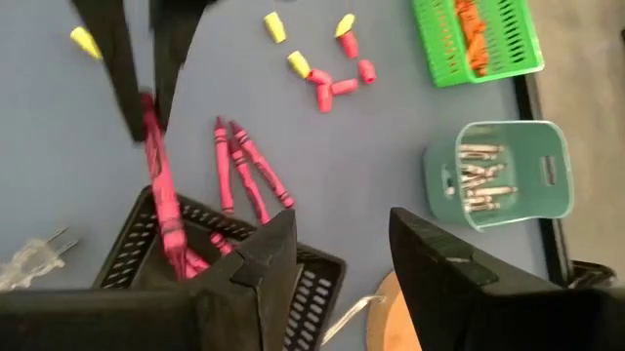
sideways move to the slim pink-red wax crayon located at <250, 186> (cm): 6 to the left
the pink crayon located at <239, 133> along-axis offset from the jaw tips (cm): 17
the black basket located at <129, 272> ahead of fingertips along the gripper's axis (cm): 9
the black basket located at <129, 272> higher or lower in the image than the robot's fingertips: lower
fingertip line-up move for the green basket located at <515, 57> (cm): 22 to the right, 6 up
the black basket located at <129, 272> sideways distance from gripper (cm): 14 to the left
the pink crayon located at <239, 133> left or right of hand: left
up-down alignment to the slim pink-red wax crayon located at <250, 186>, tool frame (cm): 5 down
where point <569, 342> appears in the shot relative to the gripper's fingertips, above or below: below
